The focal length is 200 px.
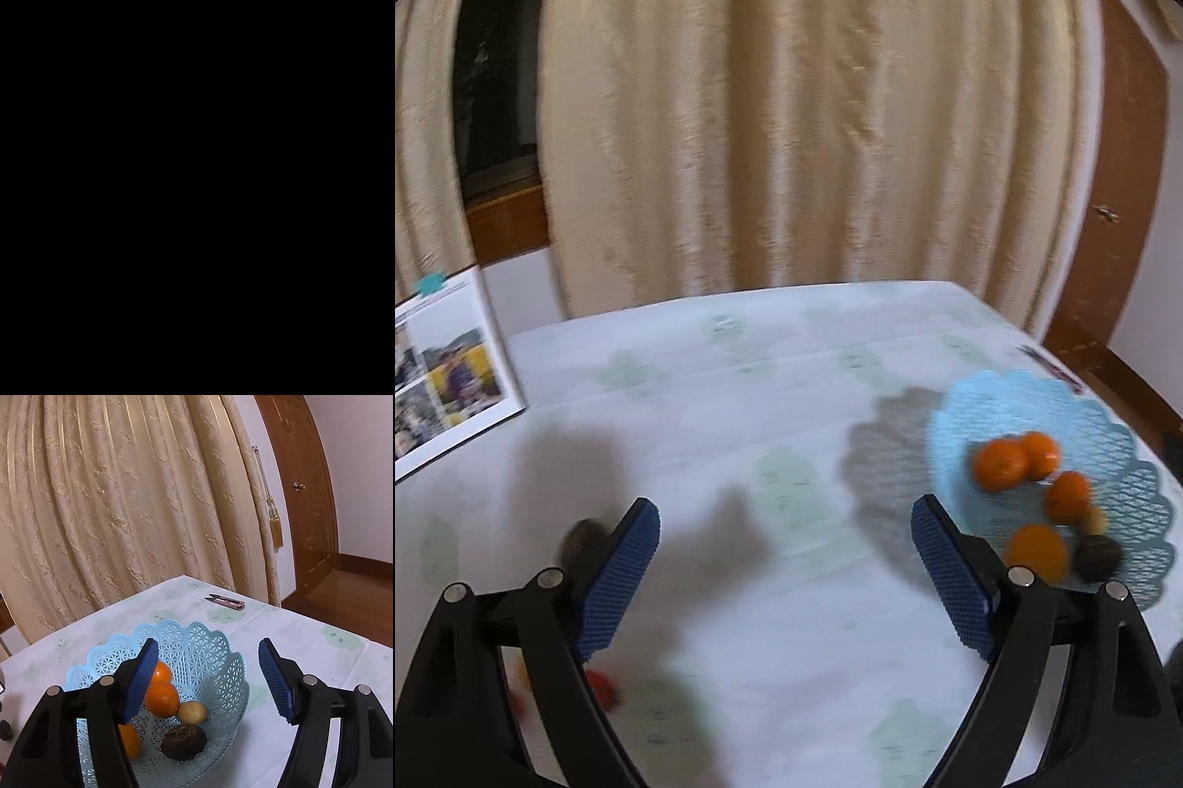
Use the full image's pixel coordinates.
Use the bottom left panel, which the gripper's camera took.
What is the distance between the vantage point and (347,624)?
3.631 ft

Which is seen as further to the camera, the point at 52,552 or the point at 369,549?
the point at 369,549

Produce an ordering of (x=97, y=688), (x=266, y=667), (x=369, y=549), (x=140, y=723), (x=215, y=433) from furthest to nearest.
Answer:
(x=369, y=549) → (x=215, y=433) → (x=140, y=723) → (x=266, y=667) → (x=97, y=688)

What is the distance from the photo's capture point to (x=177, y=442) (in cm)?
63.8

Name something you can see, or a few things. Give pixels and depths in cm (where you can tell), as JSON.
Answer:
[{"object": "beige curtain", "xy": [113, 511], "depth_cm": 55.9}, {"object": "wooden floor", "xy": [384, 613]}, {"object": "dark brown fruit", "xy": [184, 743], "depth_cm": 11.9}, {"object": "small yellowish fruit", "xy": [192, 712], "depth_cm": 15.2}, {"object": "light blue lattice basket", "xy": [209, 654], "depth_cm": 20.8}]

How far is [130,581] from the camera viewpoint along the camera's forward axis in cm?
68.8

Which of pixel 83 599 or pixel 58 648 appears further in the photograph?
pixel 83 599

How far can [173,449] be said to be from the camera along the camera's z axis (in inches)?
24.99

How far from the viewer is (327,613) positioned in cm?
128.4

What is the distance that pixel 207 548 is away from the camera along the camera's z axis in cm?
82.7

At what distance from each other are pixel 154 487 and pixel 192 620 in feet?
1.93

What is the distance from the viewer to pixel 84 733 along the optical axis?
0.449 feet

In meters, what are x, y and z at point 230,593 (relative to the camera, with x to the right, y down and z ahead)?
(0.069, 0.004, 0.395)

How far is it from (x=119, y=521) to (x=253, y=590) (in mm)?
673

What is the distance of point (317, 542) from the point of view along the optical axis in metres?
1.49

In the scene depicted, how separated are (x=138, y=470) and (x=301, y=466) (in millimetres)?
1335

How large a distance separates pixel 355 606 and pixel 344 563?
0.82m

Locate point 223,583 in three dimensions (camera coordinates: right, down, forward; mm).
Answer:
(119, -38, 880)
